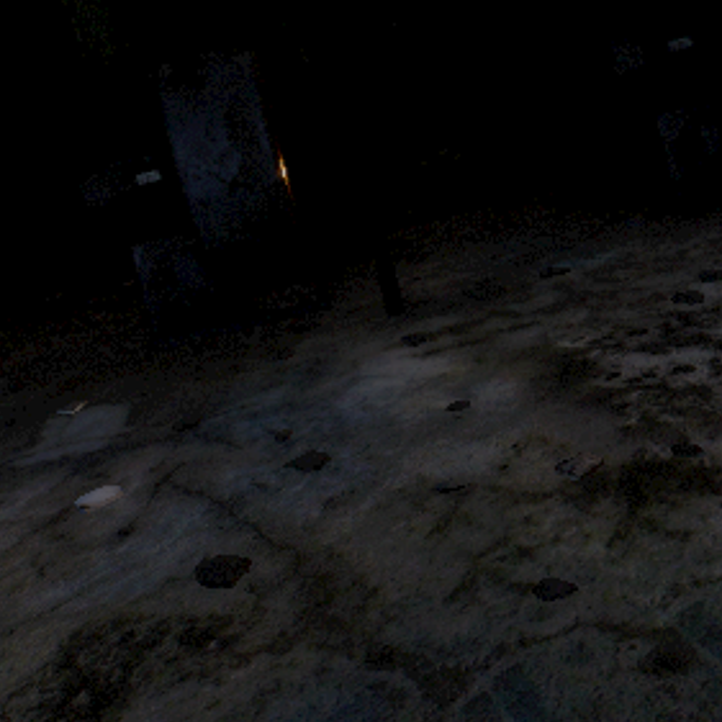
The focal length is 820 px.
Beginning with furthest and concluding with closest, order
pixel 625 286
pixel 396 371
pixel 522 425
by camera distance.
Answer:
pixel 625 286 > pixel 396 371 > pixel 522 425

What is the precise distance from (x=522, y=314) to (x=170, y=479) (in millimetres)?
2232

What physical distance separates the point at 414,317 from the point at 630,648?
3359 mm

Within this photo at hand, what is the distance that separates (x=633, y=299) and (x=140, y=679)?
10.9 ft

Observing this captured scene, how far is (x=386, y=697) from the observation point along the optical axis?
6.92 ft

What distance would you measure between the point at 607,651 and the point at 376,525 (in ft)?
3.39

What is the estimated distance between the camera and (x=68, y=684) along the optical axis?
248 cm

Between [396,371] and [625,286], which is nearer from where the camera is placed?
[396,371]

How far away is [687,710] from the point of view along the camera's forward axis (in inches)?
72.8

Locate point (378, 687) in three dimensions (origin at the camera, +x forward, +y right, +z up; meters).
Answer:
(2.15, 0.05, -0.85)

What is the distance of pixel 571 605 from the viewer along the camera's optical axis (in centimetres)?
227

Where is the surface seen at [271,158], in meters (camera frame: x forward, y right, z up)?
(5.46, -0.60, 1.36)

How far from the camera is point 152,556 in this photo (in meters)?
3.11

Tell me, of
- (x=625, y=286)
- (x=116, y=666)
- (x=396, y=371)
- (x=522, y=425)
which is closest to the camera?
(x=116, y=666)

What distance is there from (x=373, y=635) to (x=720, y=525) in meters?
1.08

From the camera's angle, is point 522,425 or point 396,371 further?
point 396,371

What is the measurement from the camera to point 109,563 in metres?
3.13

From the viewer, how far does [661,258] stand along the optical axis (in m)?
5.19

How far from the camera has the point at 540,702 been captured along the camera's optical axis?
1971 mm

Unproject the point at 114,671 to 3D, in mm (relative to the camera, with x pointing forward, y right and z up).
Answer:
(2485, -741, -933)

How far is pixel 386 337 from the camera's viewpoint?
4.99 metres

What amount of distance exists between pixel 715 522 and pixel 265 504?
1656 mm
